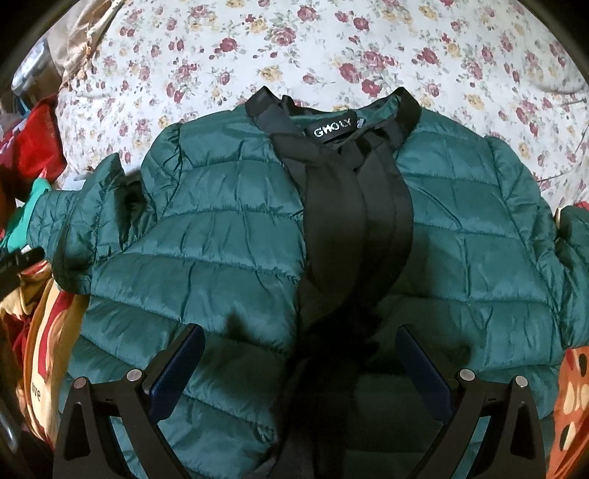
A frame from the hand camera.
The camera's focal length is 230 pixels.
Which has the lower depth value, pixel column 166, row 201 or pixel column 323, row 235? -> The closer one is pixel column 323, row 235.
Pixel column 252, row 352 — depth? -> The camera is 12.8 centimetres from pixel column 252, row 352.
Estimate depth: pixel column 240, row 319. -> Maybe 13.7 centimetres.
